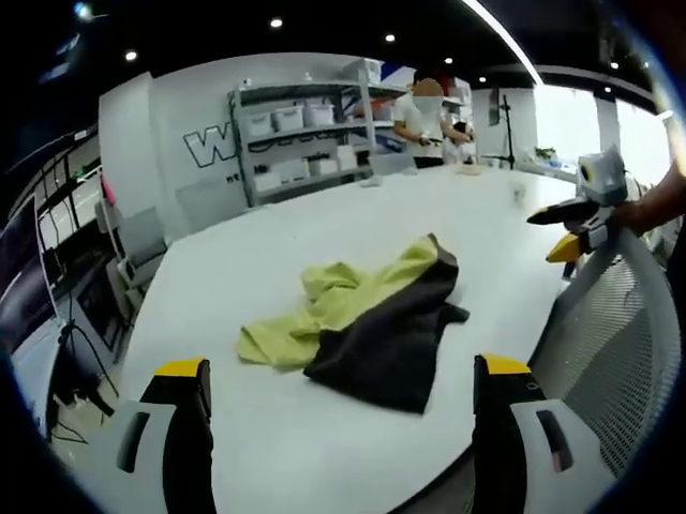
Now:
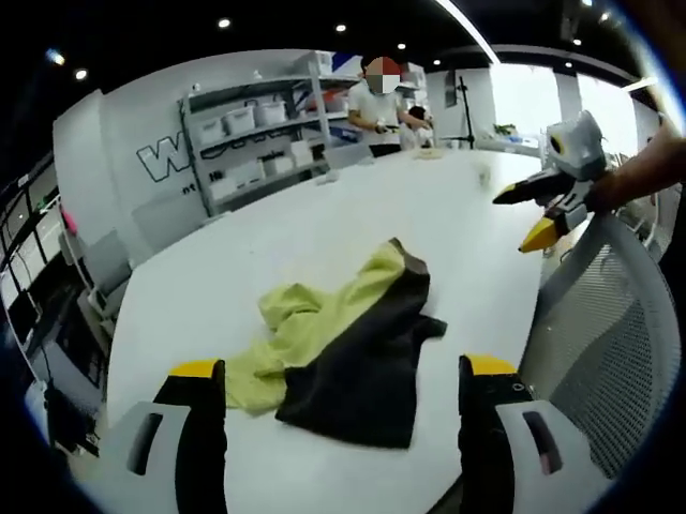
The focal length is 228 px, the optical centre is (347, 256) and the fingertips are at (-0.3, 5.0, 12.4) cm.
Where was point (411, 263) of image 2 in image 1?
[443, 255]
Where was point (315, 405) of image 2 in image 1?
[342, 365]
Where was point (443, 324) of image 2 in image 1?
[465, 313]
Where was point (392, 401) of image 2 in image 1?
[413, 368]
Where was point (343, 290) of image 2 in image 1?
[381, 272]
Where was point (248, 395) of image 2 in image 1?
[280, 353]
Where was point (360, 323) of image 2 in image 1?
[392, 300]
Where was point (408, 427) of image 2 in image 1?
[425, 394]
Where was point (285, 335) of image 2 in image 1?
[323, 305]
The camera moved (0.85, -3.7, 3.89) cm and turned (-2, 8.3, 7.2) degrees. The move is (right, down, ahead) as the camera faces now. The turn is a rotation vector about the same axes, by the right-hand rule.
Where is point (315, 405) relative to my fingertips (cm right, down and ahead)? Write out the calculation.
Match in image 1: (342, 365)
Lens distortion: too large to triangulate
Estimated depth ≈ 18.3 cm
Right of the camera ≈ -3.0 cm
Down from the camera ≈ 14.3 cm
From the fingertips = (right, down, depth) − fingertips = (-3.0, 14.3, 18.3) − (-0.3, 5.0, 12.4) = (-2.7, 9.3, 5.9) cm
If I closed now, would that point be between the fingertips? no
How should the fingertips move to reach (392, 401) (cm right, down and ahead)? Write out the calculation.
Match in image 1: (413, 368)
Lens distortion: too large to triangulate
Estimated depth ≈ 18.2 cm
Right of the camera ≈ 4.3 cm
Down from the camera ≈ 13.8 cm
From the fingertips = (right, down, depth) − fingertips = (4.3, 13.8, 18.2) − (-0.3, 5.0, 12.4) = (4.6, 8.8, 5.8) cm
If I closed now, would that point be between the fingertips? no
